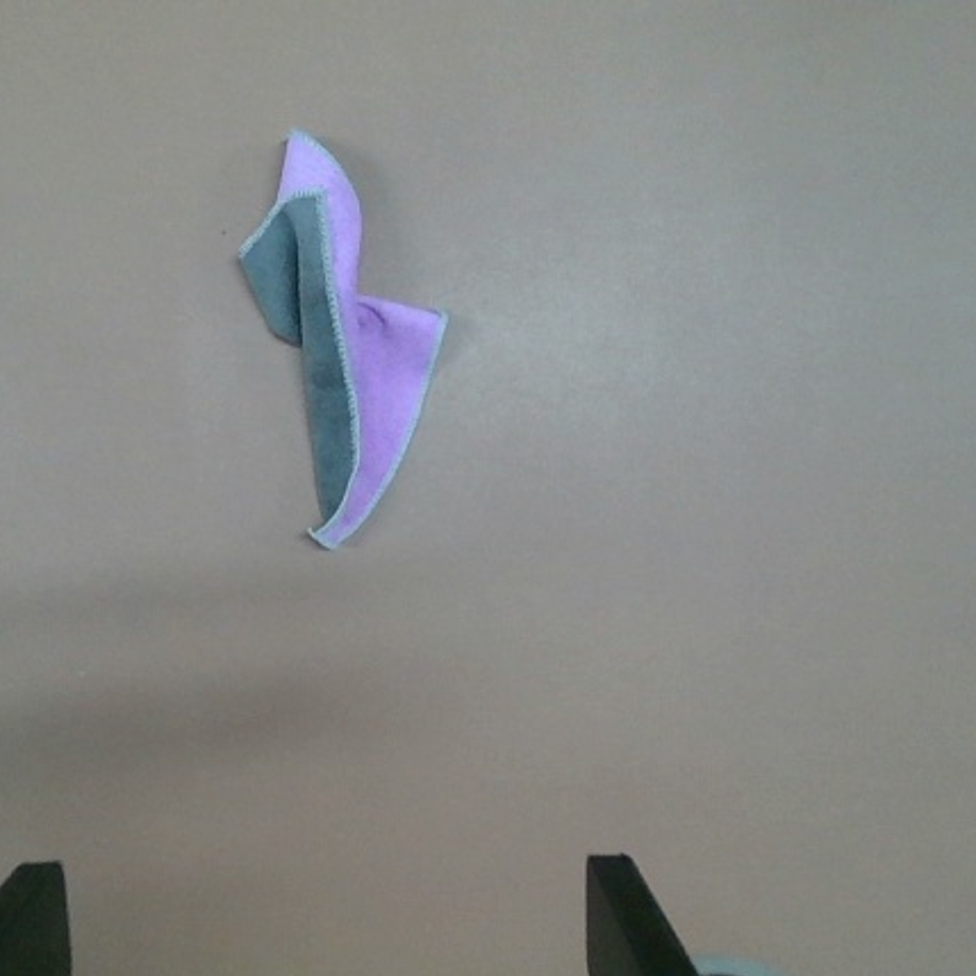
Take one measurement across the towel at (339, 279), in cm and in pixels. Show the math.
Physical span ≈ 24.2 cm
Endpoints: (302, 132), (391, 481)
Apparent span = √((391 - 302)² + (481 - 132)²) = 360 px
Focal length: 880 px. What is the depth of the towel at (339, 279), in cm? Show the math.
Depth = focal length · physical span / apparent span = 880 · 24.2 / 360 = 59.2 cm
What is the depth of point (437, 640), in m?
0.647
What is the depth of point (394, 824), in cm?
66.5
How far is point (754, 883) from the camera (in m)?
0.671
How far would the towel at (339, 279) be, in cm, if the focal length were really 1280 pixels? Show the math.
Depth = focal length · physical span / apparent span = 1280 · 24.2 / 360 = 86.0 cm
